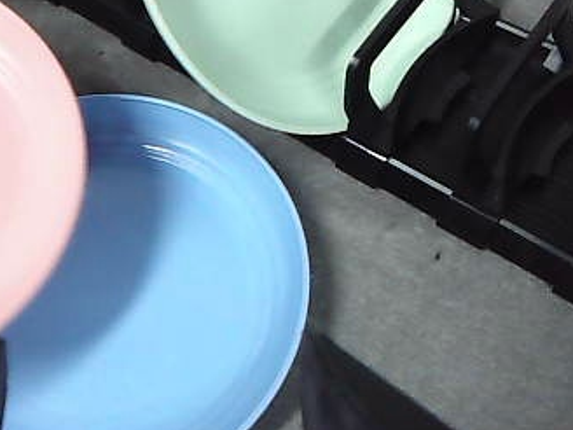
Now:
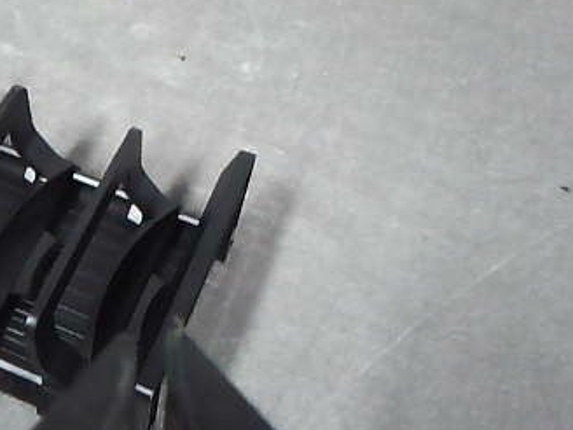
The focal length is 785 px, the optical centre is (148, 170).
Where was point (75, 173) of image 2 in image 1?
out of view
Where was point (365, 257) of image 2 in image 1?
out of view
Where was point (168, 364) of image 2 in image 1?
on the gripper
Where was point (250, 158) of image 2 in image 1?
out of view
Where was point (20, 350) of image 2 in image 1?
[542, 227]
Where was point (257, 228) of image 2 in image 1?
out of view
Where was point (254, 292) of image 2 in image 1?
out of view
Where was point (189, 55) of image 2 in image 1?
out of view
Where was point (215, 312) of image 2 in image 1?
out of view
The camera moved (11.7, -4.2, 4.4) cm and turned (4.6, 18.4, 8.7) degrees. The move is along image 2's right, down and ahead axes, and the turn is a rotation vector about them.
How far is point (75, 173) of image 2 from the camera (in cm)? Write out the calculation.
Same point in image 1: out of view, so can't triangulate
Depth by eye: about 39.7 cm
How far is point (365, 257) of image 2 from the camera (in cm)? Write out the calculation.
Same point in image 1: out of view, so can't triangulate
Depth by eye: about 40.3 cm
